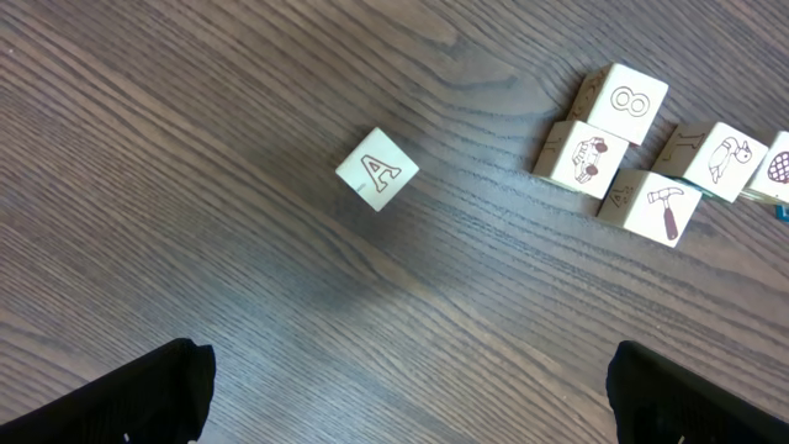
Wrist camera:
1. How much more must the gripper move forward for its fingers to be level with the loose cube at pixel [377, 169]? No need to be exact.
The loose cube at pixel [377, 169]: 5 inches.
